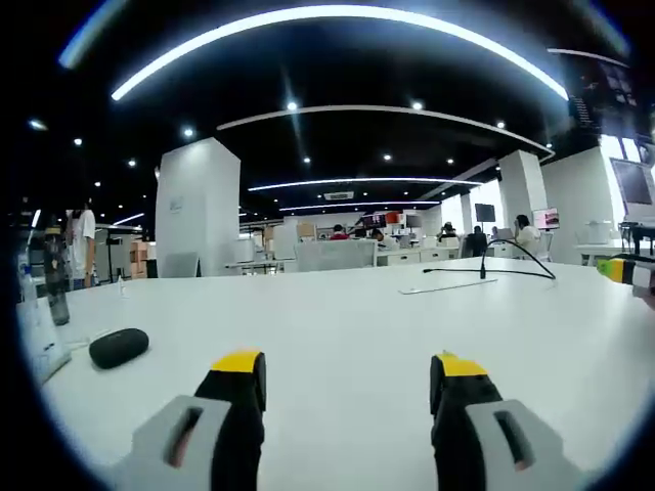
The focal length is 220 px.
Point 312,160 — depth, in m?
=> 4.261
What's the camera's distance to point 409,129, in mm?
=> 3214
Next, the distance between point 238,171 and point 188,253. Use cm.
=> 252.4
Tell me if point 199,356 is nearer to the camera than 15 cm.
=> no
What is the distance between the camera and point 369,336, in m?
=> 0.278
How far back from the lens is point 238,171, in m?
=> 3.156
